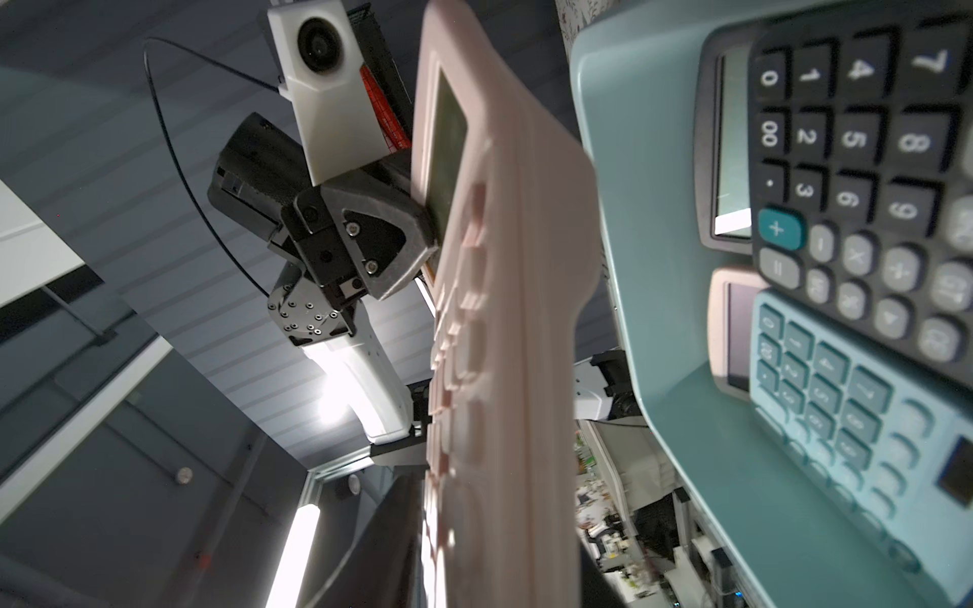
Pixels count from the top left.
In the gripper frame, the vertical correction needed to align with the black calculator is 91 millimeters up.
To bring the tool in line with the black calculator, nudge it right.
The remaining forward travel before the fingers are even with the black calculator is 72 millimeters.
